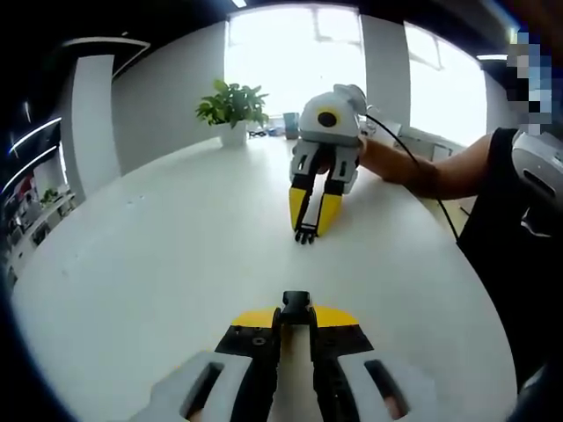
i need the depth for the spot at pixel (176,199)
Reply in plain English.
From the viewpoint of this photo, the spot at pixel (176,199) is 0.319m away.
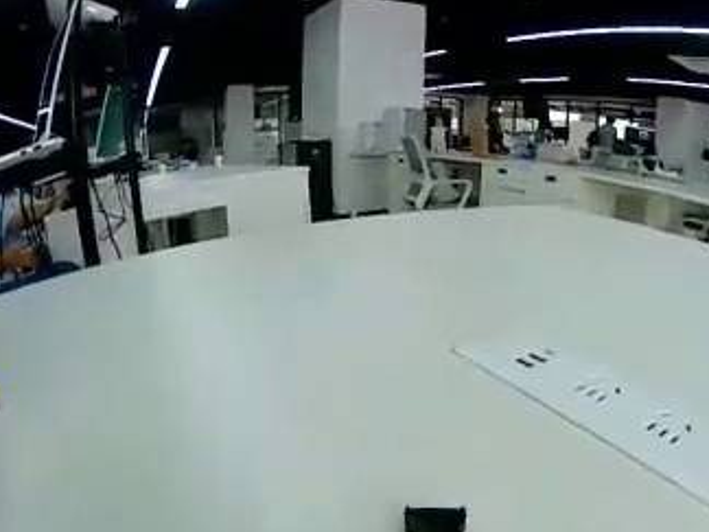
i need the depth for the spot at pixel (386,158)
Reply in plain English.
From the viewpoint of this photo, the spot at pixel (386,158) is 4.549m away.
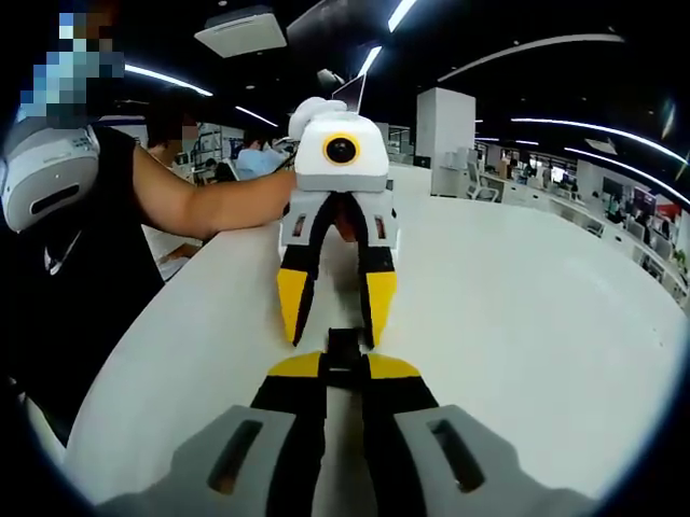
i need the depth for the spot at pixel (431,124)
Reply in plain English.
From the viewpoint of this photo, the spot at pixel (431,124) is 3.998m away.
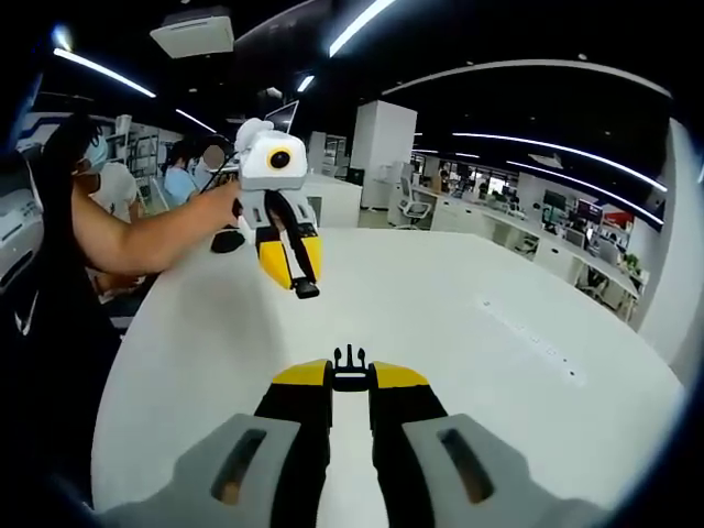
i need the depth for the spot at pixel (449,306)
Reply in plain English.
From the viewpoint of this photo, the spot at pixel (449,306) is 0.382m away.
